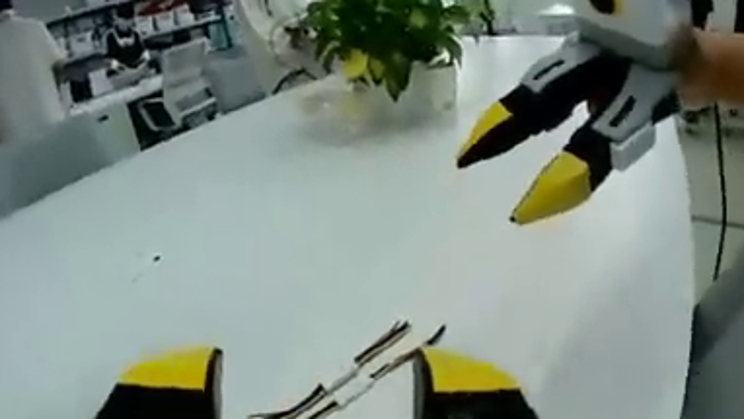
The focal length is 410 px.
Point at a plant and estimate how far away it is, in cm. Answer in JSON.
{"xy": [372, 26], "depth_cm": 72.9}
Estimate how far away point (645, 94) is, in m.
0.180
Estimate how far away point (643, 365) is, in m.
0.209
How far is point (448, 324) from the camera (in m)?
0.319
